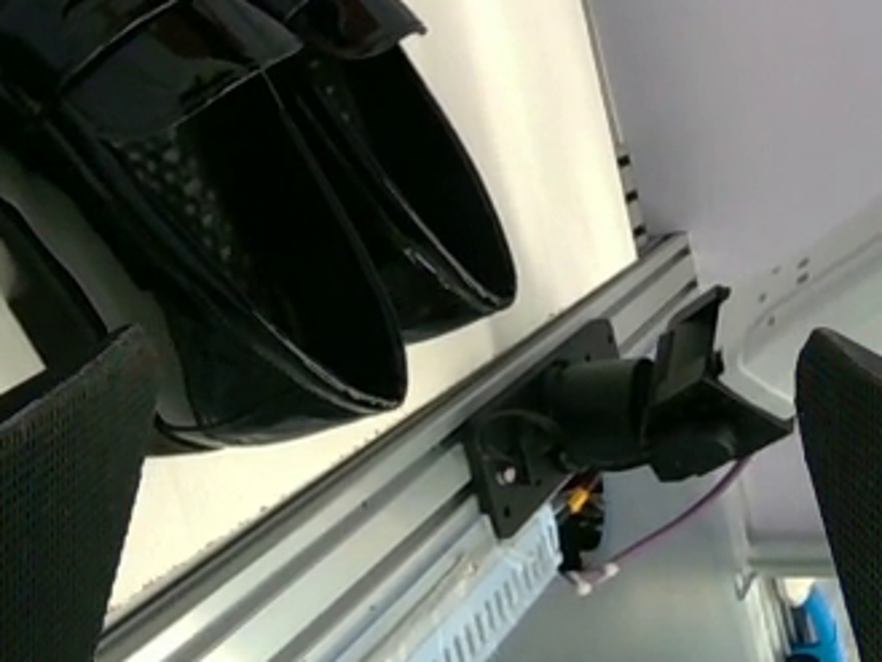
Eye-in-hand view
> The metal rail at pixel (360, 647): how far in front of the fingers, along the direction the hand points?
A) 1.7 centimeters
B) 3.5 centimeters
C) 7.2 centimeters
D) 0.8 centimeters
C
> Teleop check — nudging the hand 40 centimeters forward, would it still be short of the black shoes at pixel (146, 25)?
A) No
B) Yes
A
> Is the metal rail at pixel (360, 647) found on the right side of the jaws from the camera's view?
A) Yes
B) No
B
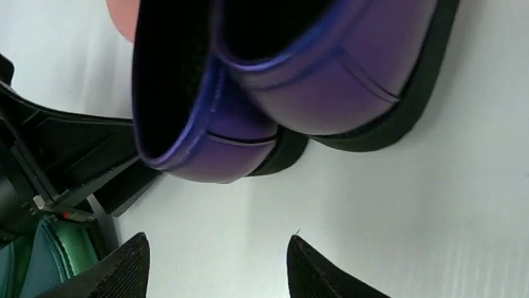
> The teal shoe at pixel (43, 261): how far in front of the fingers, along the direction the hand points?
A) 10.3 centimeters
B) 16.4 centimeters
A
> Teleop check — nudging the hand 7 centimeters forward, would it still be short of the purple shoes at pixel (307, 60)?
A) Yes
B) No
B
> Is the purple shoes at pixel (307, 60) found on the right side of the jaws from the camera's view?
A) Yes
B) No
A
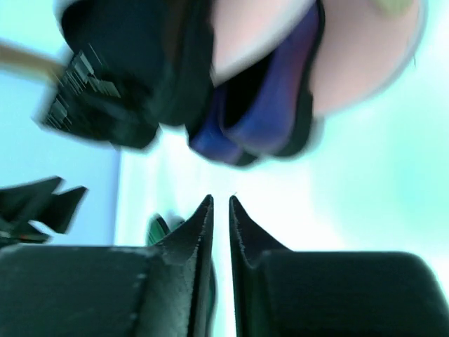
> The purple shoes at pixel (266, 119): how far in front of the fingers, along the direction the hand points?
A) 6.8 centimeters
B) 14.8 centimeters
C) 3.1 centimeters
B
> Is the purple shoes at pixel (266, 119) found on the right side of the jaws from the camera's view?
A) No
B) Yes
B
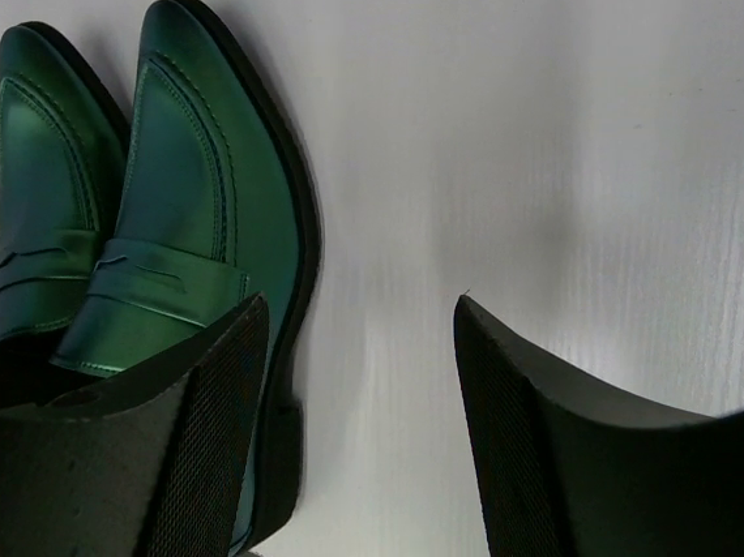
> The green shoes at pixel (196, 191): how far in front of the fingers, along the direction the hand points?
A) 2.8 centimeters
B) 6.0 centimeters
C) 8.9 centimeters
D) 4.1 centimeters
C
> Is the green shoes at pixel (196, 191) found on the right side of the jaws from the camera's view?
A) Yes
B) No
B
